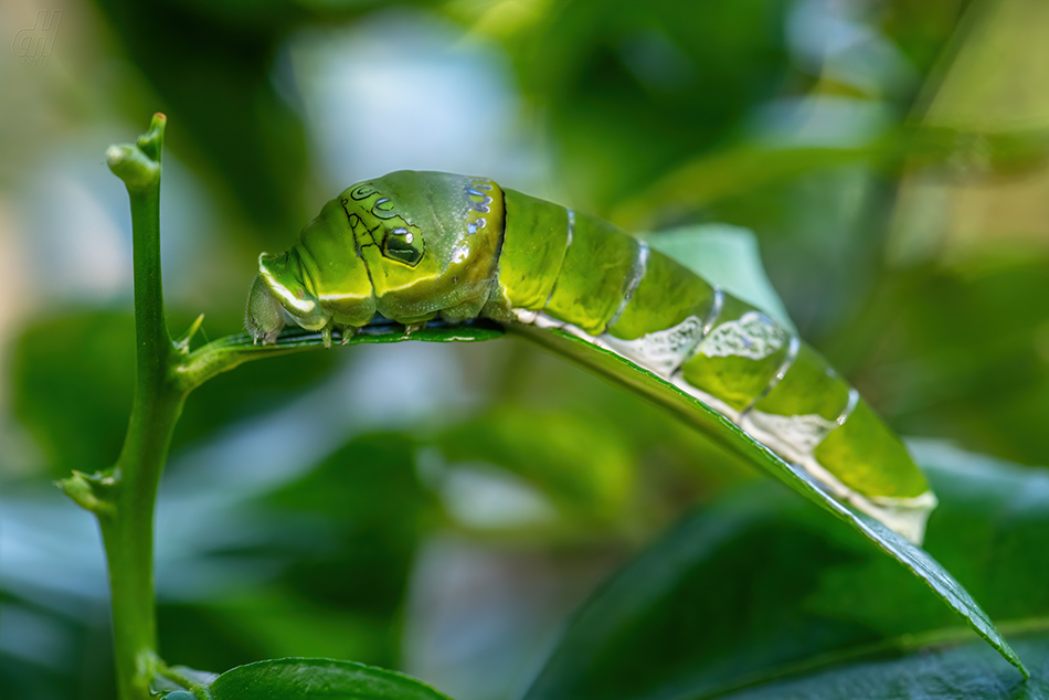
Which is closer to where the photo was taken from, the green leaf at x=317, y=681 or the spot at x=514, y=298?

green leaf at x=317, y=681

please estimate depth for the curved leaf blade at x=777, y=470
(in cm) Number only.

7.8

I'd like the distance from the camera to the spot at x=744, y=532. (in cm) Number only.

10.5

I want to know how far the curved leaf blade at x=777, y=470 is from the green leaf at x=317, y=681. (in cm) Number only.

3.4

